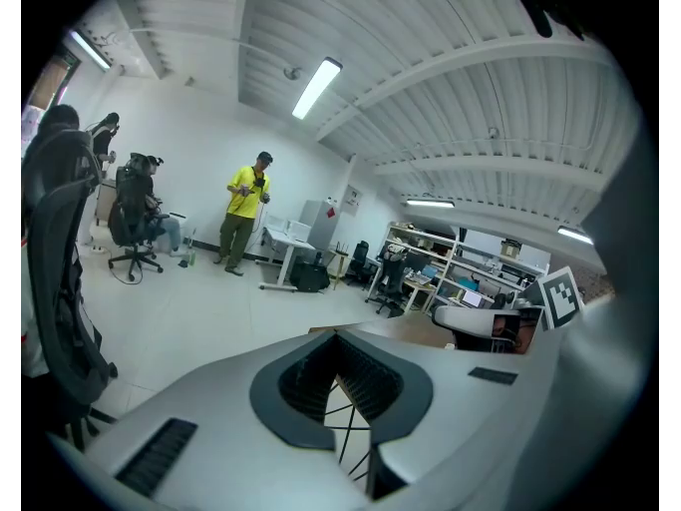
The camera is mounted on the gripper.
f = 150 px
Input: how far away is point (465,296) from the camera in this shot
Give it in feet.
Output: roughly 7.2 feet
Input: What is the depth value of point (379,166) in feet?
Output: roughly 10.5 feet
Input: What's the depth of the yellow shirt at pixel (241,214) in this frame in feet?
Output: roughly 5.9 feet
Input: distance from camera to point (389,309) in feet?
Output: roughly 9.5 feet
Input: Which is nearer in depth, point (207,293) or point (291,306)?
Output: point (207,293)
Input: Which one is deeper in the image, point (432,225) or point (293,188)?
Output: point (432,225)
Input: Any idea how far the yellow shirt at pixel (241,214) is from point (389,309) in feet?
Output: roughly 10.3 feet
